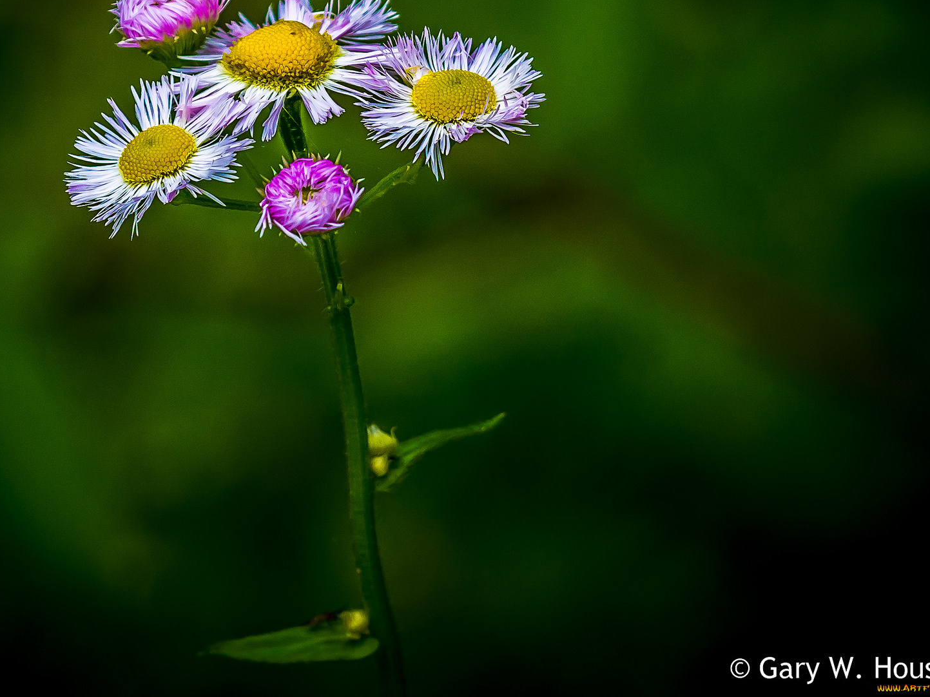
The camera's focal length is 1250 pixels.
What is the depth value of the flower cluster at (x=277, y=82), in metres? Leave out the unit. 0.083
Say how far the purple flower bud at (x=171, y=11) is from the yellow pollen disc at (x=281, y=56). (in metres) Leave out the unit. 0.008
